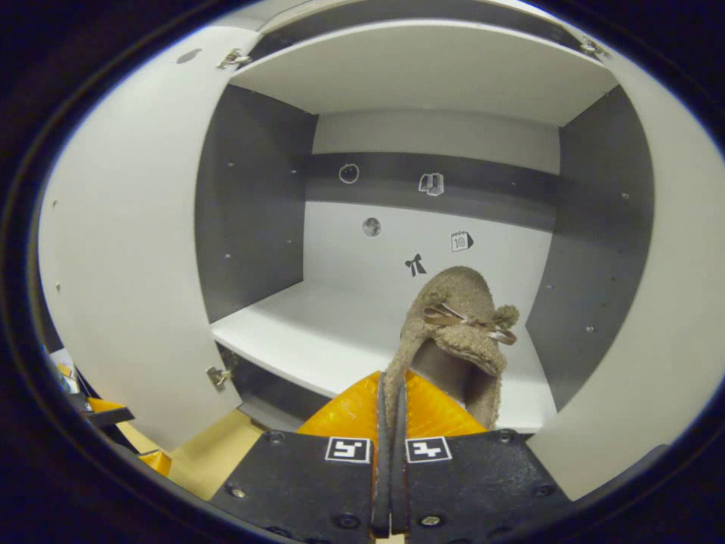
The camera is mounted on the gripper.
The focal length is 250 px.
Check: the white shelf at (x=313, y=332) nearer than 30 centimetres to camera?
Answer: No.
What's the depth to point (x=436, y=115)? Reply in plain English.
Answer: Depth: 35.4 centimetres.
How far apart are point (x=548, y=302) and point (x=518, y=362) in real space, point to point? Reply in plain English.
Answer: Around 12.0 centimetres, point to point.
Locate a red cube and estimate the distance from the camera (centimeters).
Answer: I don't see the red cube anywhere in the frame.
